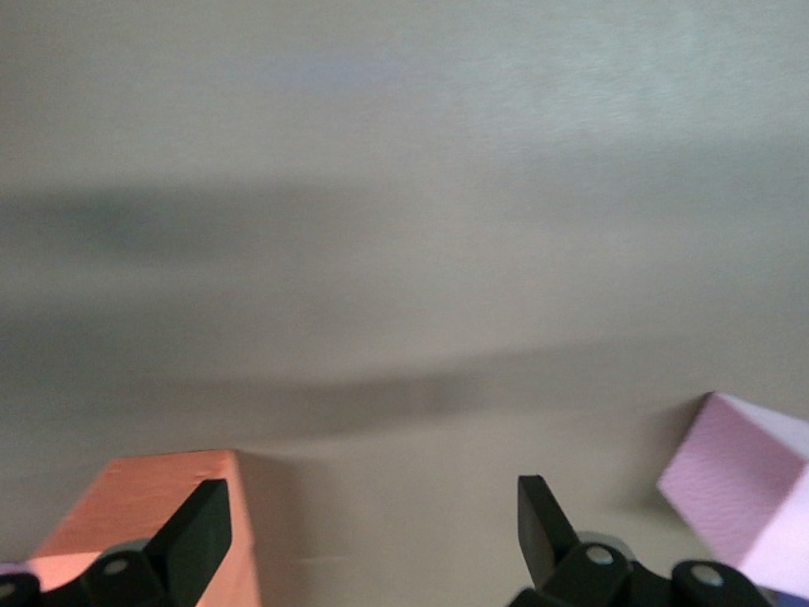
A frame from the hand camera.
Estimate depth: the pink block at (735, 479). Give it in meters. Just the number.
0.216

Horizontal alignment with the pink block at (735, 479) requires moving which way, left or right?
right

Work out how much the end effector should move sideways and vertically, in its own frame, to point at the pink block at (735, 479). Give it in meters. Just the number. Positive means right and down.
(0.157, 0.024)

